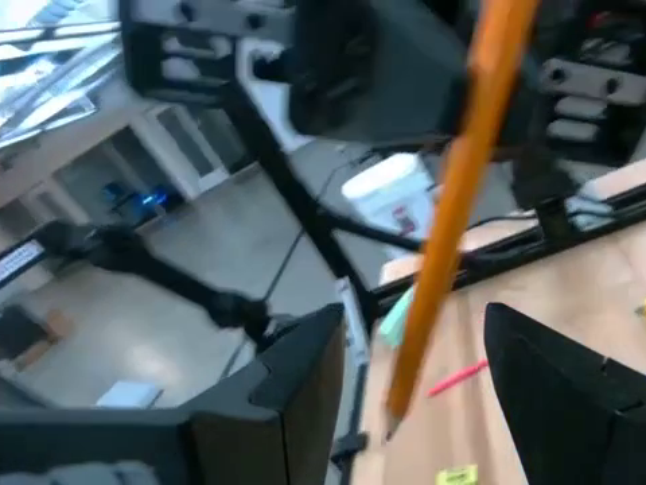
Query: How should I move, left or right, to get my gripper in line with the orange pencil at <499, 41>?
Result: right
